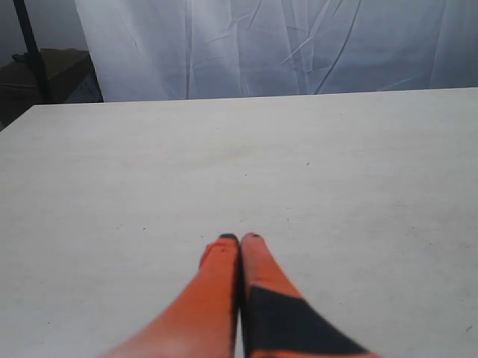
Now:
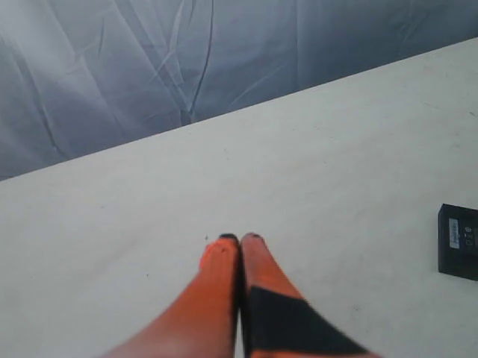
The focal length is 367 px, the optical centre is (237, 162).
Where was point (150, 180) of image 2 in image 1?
[266, 121]
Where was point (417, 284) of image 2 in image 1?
out of view
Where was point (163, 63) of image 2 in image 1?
[299, 47]
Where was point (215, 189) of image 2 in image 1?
[326, 137]
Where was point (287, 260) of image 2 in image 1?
[392, 196]
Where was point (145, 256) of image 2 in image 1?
[249, 165]
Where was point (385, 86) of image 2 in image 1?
out of view
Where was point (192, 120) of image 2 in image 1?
hidden
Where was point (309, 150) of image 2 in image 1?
[433, 128]
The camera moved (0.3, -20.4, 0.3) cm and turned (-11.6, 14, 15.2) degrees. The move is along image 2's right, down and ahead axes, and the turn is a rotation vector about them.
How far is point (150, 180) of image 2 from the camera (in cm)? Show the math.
Match in image 1: (266, 121)
Lens distortion: small
Corrected for the turn = (266, 121) rotated by (11.6, -14, -15.2) degrees = (153, 48)
Disparity in y = 48 - 180 = -132 px
Pixels from centre = 48 - 162 = -114 px
Depth = (focal length · move down - pixels from centre · move ahead) / disparity = (367 · (-20.4) - (-114) · 0.3) / (-132) = (-7486.8 - (-34.2)) / (-132) = -7452.6 / (-132) = 56.5 cm
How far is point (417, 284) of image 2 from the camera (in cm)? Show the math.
Match in image 1: out of view, so can't triangulate
Depth ≈ 41.4 cm
